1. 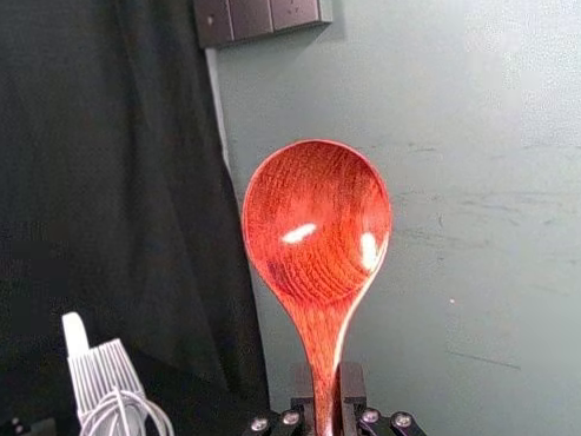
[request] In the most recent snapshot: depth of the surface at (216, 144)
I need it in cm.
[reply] As far as I can tell, the surface at (216, 144) is 88.2 cm from the camera.
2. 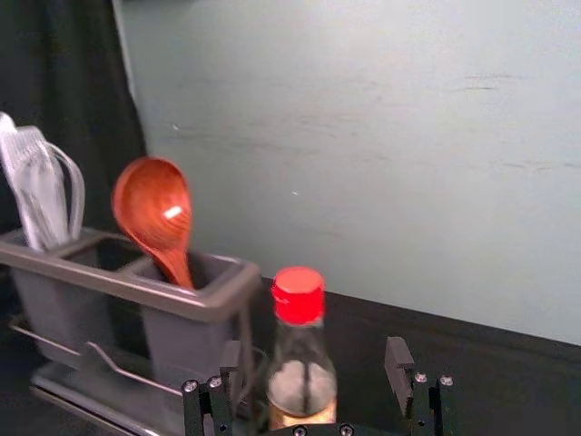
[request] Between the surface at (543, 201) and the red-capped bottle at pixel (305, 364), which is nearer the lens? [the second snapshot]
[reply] The nearer to the camera, of the red-capped bottle at pixel (305, 364) and the surface at (543, 201), is the red-capped bottle at pixel (305, 364).
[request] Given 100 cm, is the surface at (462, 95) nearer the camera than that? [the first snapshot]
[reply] yes
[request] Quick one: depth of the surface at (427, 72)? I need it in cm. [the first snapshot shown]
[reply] The surface at (427, 72) is at a depth of 64.1 cm.
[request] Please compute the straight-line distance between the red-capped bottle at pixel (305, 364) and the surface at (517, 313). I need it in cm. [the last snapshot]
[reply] The actual distance between the red-capped bottle at pixel (305, 364) and the surface at (517, 313) is close to 68.2 cm.
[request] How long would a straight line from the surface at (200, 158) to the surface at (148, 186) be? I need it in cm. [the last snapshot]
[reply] distance from the surface at (200, 158) to the surface at (148, 186) is roughly 66.6 cm
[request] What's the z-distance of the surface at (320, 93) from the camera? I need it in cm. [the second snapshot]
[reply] The depth of the surface at (320, 93) is 72.2 cm.
